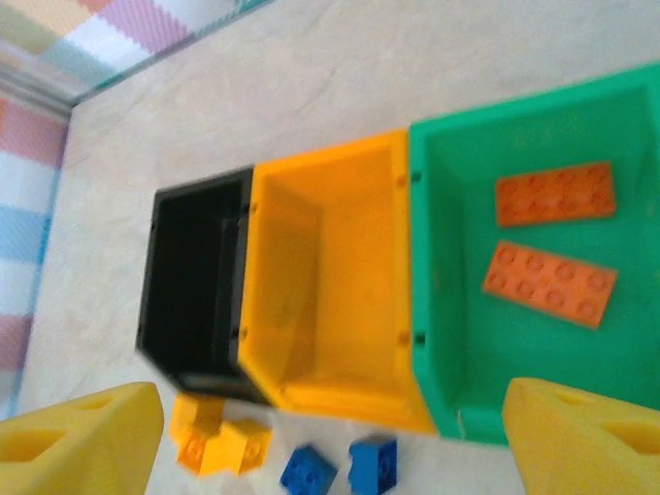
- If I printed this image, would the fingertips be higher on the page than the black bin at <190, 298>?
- No.
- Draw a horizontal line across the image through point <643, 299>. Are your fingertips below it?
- Yes.
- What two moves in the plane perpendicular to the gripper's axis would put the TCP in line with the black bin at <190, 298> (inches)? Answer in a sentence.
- The in-plane displacement from the gripper axis to the black bin at <190, 298> amounts to 5.1in left and 5.3in down.
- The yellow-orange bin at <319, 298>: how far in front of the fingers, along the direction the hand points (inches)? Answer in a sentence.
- For the fingertips to be even with the yellow-orange bin at <319, 298>, the arm must advance 8.5in.
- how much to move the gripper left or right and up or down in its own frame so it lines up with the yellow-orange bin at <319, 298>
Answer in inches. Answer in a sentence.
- Aligning the claw with the yellow-orange bin at <319, 298> in gripper coordinates takes 0.3in left and 4.4in down.
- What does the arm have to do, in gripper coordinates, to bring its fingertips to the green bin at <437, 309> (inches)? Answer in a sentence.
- The hand-frame displacement from the fingertips to the green bin at <437, 309> is 2.3in right, 2.1in down and 4.5in forward.
